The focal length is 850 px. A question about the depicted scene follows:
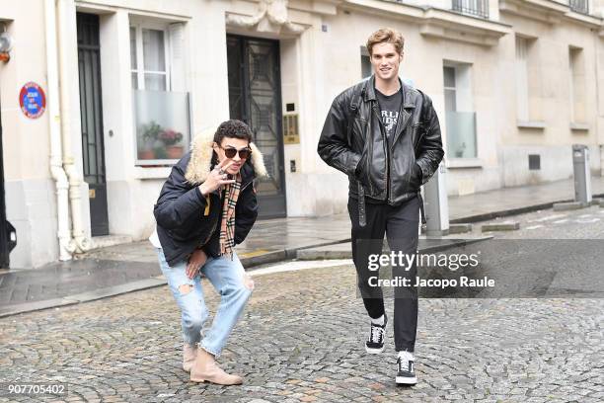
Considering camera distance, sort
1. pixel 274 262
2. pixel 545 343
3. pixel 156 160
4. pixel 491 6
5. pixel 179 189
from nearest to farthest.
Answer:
1. pixel 179 189
2. pixel 545 343
3. pixel 274 262
4. pixel 156 160
5. pixel 491 6

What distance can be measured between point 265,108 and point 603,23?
14.8m

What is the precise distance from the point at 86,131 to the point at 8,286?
397 centimetres

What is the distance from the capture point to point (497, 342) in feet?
18.2

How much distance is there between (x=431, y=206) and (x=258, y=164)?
739 cm

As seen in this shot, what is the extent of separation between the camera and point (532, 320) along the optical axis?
243 inches

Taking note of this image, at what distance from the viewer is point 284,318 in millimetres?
6641

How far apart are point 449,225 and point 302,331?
265 inches

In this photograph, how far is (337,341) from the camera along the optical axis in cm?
573

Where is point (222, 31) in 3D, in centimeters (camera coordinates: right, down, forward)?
(-136, -291, 1444)

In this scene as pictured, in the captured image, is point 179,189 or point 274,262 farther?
point 274,262

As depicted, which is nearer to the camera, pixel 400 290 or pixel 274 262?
pixel 400 290

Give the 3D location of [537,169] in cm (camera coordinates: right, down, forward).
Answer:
(647, -88, 2325)

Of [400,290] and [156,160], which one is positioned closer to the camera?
[400,290]

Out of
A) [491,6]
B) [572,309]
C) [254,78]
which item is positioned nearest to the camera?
[572,309]

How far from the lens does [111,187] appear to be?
43.0 ft

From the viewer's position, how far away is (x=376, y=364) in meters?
5.08

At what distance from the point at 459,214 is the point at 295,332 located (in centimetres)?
941

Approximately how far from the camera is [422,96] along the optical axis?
489 cm

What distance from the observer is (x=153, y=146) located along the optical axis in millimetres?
13484

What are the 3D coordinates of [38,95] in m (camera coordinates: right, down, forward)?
(-3.55, -1.43, 11.41)

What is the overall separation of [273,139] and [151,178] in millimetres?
3996

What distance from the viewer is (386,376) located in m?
4.82
